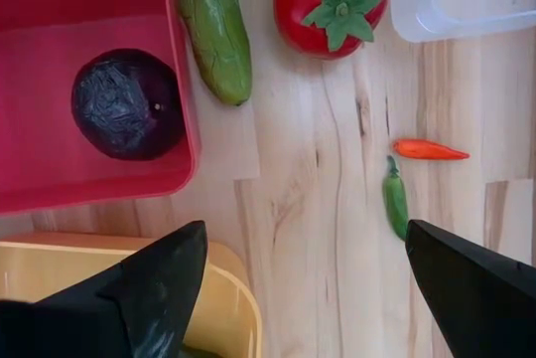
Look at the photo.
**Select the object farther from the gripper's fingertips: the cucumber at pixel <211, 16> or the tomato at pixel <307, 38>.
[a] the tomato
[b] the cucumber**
[b] the cucumber

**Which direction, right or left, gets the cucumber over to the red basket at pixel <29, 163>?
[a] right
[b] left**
[b] left

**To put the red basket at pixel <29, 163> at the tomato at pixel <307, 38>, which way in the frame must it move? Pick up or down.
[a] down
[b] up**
[b] up

